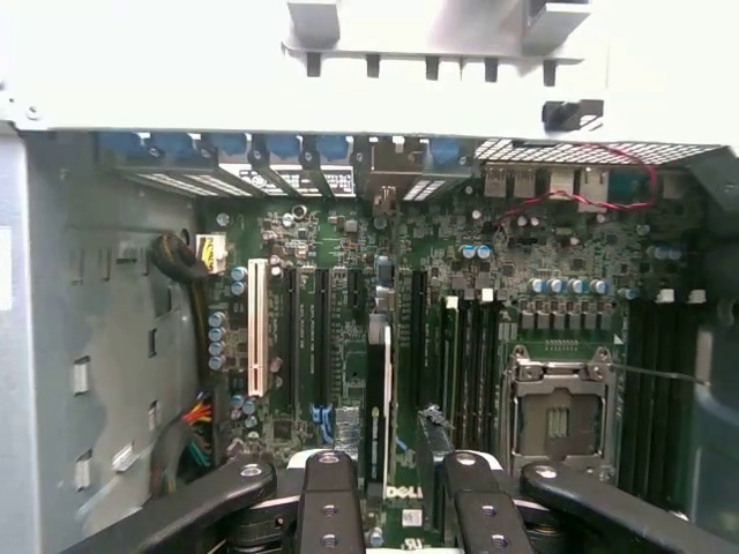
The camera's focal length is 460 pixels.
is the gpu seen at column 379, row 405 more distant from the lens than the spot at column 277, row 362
no
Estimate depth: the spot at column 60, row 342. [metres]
Maybe 0.163 metres.
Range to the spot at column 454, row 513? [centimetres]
Close to 8.6 centimetres.
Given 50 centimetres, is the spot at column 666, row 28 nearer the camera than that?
yes
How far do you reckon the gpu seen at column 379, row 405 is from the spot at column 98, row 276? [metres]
My estimate is 0.138 metres.
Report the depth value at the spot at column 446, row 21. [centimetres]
29.7 centimetres.
